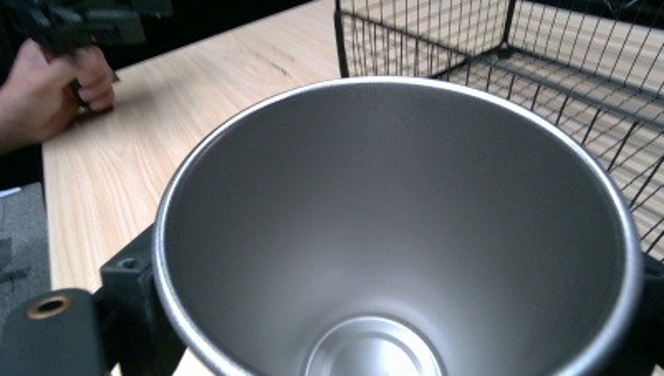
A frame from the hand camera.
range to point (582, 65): 33.7 cm.
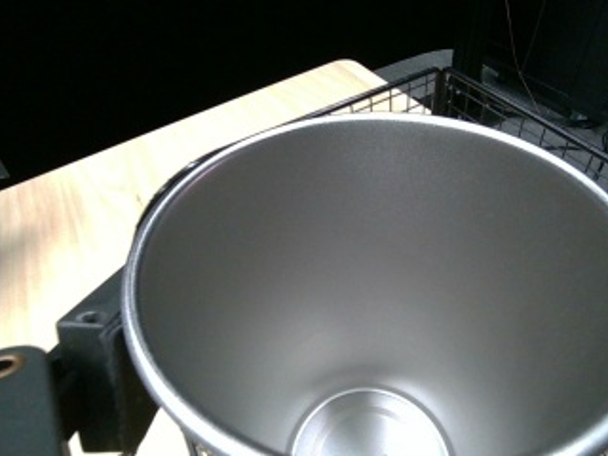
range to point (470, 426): 9.7 cm.
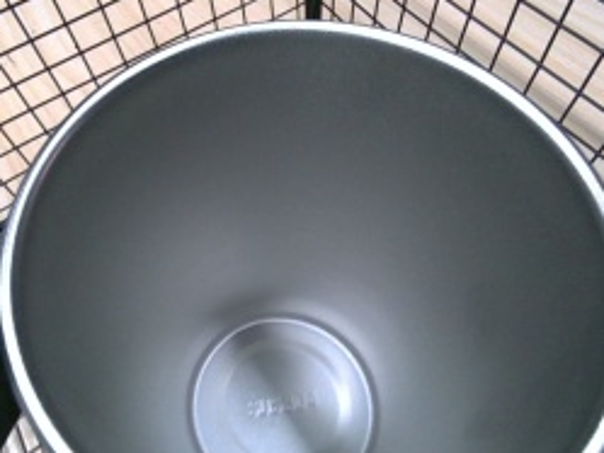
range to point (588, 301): 6.9 cm.
